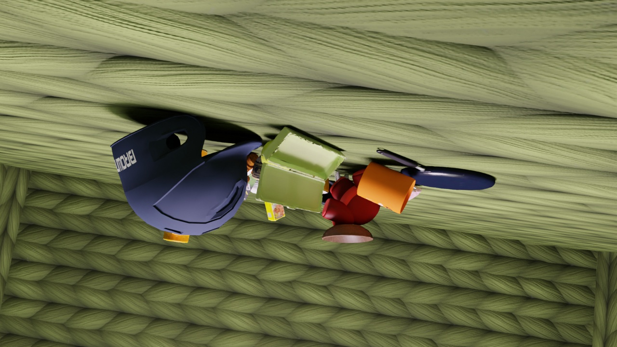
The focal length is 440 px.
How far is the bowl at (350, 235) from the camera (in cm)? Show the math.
Edges: (322, 236), (372, 236)
Physical size parallel to the image plane: about 11.6 cm
Apparent size = 372 - 322 = 50 px
Distance = focal length * physical size / apparent size = 440 * 11.6 / 50 = 102.1 cm
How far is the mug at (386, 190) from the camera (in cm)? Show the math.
Edges: (361, 176), (409, 198)
Physical size parallel to the image plane: about 11.1 cm
Apparent size = sqrt((409 - 361)^2 + (198 - 176)^2) = 53 px
Distance = focal length * physical size / apparent size = 440 * 11.1 / 53 = 92.2 cm
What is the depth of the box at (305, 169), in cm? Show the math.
Edges: (261, 150), (328, 180)
Physical size parallel to the image plane: about 13.2 cm
Apparent size = sqrt((328 - 261)^2 + (180 - 150)^2) = 73 px
Distance = focal length * physical size / apparent size = 440 * 13.2 / 73 = 79.6 cm
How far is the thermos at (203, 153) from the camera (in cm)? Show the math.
Edges: (202, 149), (182, 243)
Physical size parallel to the image plane: about 23.7 cm
Apparent size = sqrt((202 - 182)^2 + (243 - 149)^2) = 96 px
Distance = focal length * physical size / apparent size = 440 * 23.7 / 96 = 108.6 cm
